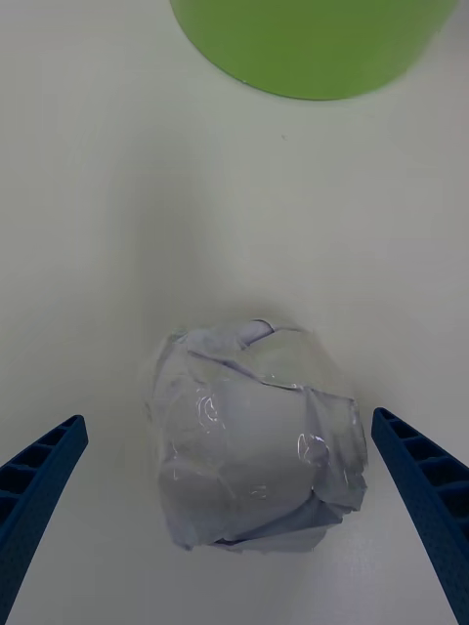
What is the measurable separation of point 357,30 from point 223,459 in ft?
0.563

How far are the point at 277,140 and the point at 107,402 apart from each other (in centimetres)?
14.5

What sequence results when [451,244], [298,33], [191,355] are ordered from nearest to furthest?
[191,355] < [298,33] < [451,244]

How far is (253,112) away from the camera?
191 mm

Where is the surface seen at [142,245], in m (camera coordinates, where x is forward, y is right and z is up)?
(0.170, -0.040, 0.031)

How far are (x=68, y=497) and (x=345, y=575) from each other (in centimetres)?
10.7

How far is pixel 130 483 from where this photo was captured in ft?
0.471

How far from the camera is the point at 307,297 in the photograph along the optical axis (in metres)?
0.167

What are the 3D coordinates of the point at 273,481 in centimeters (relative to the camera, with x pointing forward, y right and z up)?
(10.1, 1.1, -4.4)

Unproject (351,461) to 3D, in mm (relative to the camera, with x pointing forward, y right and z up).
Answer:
(108, 33, -41)

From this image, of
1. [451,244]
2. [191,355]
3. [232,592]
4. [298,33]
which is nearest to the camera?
[191,355]

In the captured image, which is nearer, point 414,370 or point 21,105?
point 414,370

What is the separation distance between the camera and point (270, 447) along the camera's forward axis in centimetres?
10.0

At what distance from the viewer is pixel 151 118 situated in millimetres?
188

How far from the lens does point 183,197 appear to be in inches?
6.99

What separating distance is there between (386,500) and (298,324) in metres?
0.077

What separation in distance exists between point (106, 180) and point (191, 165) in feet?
0.134

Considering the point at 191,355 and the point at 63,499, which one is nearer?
the point at 191,355

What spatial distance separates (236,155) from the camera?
0.185 meters

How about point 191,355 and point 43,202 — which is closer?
point 191,355

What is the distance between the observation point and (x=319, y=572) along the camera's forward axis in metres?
0.141

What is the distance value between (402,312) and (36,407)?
0.156 m

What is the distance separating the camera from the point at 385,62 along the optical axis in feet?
0.581
